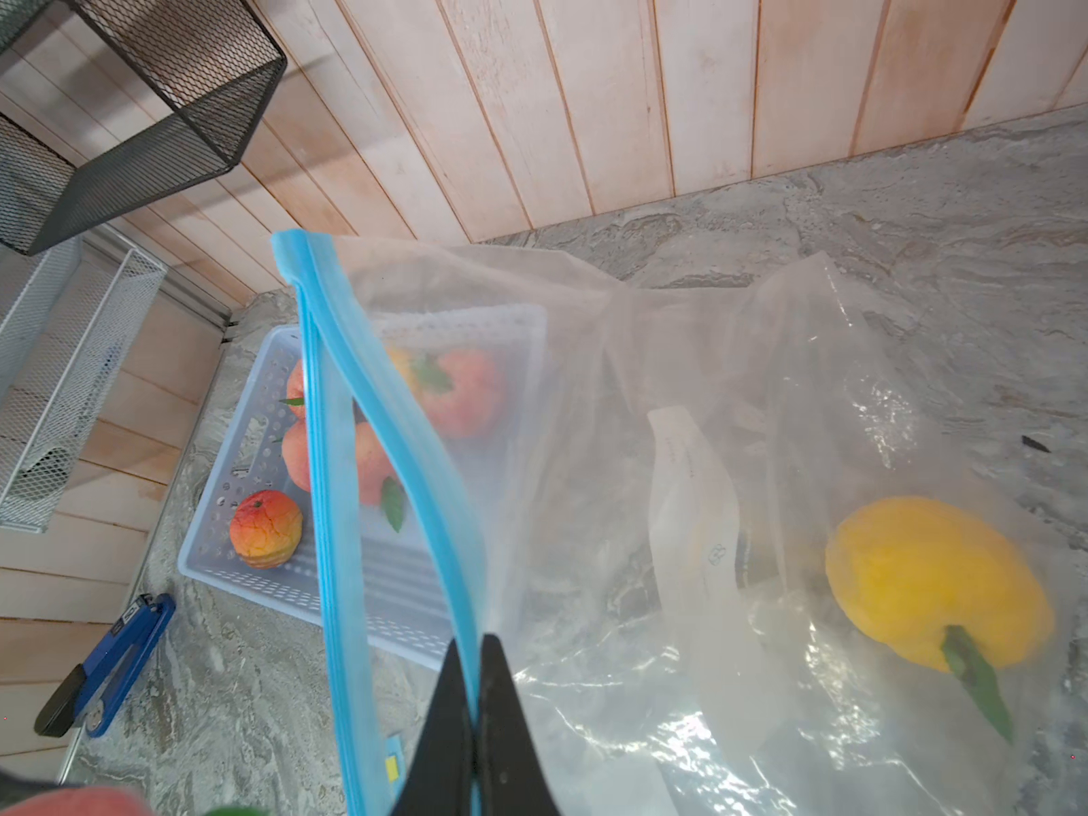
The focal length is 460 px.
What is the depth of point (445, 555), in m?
0.084
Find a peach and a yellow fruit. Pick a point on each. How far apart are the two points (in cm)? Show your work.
Peach: pixel (266, 525), depth ≈ 45.2 cm
Yellow fruit: pixel (923, 570), depth ≈ 24.8 cm
Difference in the image plane ≈ 45.3 cm
Depth difference = 45.2 - 24.8 = 20.4 cm
Total distance = √(difference in the image plane² + depth difference²) = √(45.3² + 20.4²) = 49.7 cm
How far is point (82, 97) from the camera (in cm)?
46.8
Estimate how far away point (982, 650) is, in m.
0.230
